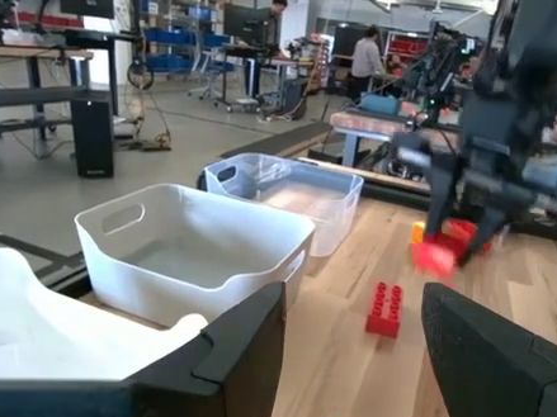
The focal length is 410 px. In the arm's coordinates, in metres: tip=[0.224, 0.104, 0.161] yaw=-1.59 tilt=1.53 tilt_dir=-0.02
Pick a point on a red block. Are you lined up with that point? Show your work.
Red block: pixel (385, 316)
Spot straight below the gripper: below the image
Gap right in the image: about 0.067 m
Gap up in the image: about 0.240 m
Image right, in the arm's axes = (cos(yaw), sin(yaw)) = (cos(-1.59), sin(-1.59)) = (-0.019, -1.000)
Image up, in the arm's axes = (-sin(yaw), cos(yaw)) = (1.000, -0.019)
Move = gap right * image right + gap up * image up = 0.067 * (-0.019, -1.000) + 0.240 * (1.000, -0.019) = (0.239, -0.072) m
Target = tip + move = (0.224, 0.104) + (0.239, -0.072) = (0.463, 0.032) m
Length of the move = sqrt(0.239^2 + (-0.072)^2) = 0.250 m
Lined up (within 0.02 m)? 0.250 >= 0.02, so no
